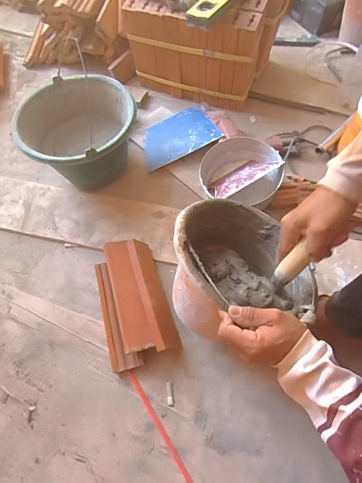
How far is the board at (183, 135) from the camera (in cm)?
79.6
